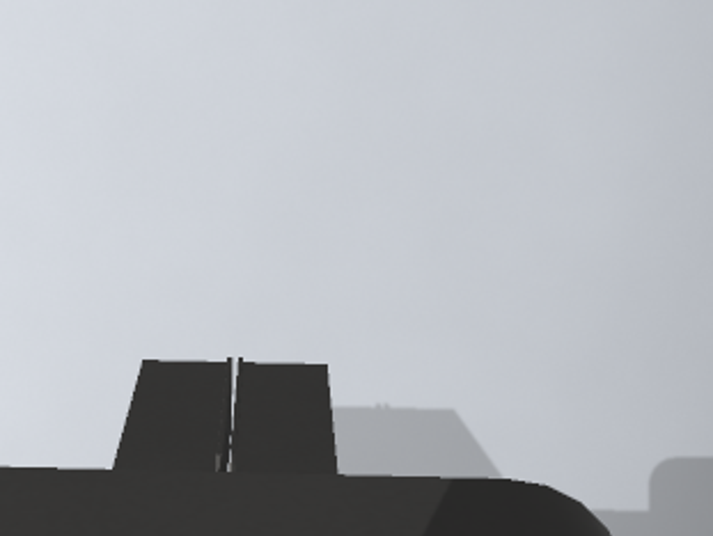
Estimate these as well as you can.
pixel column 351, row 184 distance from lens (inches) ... 9.3
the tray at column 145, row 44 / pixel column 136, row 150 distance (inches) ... 0.8
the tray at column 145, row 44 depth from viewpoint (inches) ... 8.9
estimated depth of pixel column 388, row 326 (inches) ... 9.7
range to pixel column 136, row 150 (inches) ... 9.1
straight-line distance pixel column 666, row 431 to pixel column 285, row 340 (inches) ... 3.3
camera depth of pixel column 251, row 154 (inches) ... 9.2
